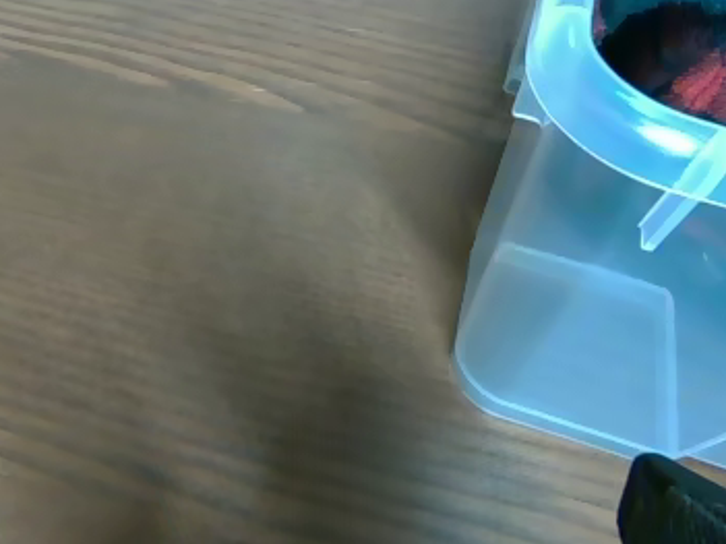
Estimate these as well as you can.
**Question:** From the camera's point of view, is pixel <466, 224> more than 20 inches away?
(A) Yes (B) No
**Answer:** B

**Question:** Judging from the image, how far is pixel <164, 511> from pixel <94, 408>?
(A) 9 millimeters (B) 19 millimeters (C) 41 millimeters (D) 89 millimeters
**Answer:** C

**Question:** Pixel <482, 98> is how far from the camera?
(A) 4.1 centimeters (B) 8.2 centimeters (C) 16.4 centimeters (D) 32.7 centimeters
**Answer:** D

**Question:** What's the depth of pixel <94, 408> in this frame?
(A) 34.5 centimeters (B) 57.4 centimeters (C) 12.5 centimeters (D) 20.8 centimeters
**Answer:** D

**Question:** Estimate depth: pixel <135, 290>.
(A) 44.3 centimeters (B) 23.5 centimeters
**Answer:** B

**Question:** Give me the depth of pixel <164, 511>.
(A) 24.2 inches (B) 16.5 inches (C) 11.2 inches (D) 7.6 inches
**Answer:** D

